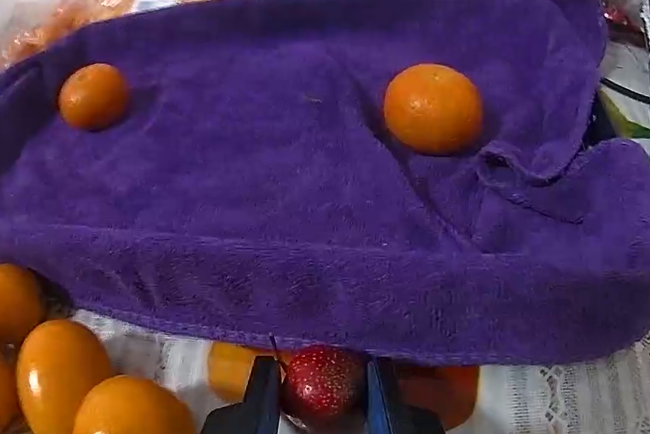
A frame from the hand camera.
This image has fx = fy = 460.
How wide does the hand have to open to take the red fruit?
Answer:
approximately 0.8in
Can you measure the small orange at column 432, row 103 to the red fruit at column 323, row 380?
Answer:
approximately 4.4in
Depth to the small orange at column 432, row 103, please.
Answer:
approximately 6.5in
